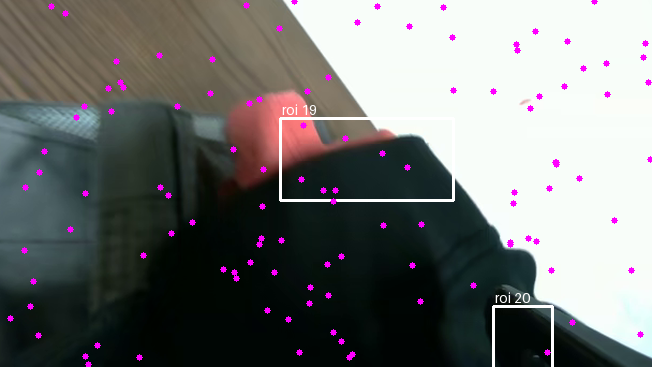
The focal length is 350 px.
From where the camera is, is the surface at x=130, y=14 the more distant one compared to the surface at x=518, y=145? No.
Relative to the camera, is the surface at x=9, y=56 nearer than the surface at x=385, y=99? Yes.
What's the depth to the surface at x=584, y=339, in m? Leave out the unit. 0.06
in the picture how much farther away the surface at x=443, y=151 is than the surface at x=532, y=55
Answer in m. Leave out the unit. 0.09
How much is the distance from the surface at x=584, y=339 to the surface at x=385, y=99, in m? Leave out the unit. 0.38
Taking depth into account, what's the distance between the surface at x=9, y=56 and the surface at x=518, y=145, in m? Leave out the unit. 0.44
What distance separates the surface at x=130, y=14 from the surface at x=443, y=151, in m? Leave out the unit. 0.35
